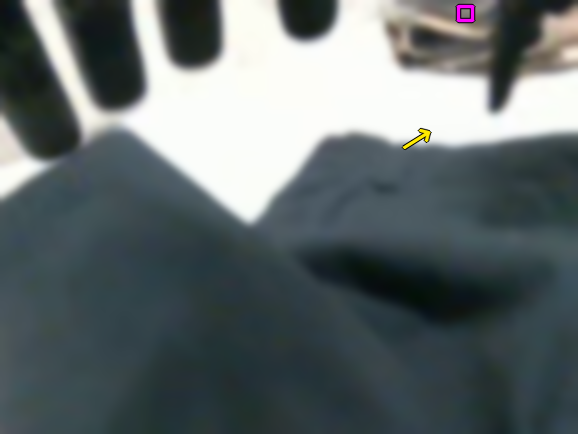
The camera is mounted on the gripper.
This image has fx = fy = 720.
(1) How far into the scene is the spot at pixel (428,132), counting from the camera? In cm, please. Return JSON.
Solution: {"result_cm": 55.1}
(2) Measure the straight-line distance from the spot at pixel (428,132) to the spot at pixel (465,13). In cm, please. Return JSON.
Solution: {"result_cm": 15.9}
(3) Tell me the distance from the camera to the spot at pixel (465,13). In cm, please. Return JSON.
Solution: {"result_cm": 65.0}
